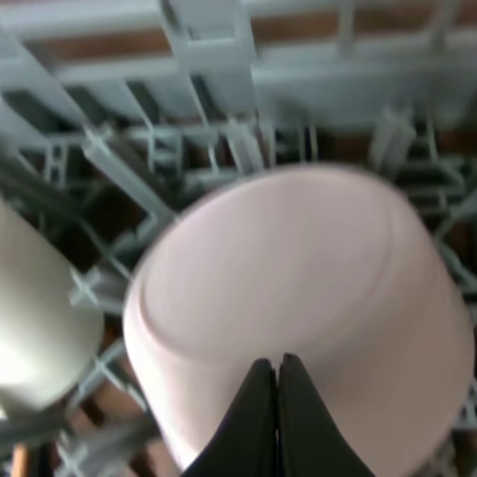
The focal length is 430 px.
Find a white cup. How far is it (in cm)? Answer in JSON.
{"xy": [296, 269], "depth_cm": 12.7}
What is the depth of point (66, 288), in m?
0.173
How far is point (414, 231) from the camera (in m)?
0.127
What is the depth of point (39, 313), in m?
0.158
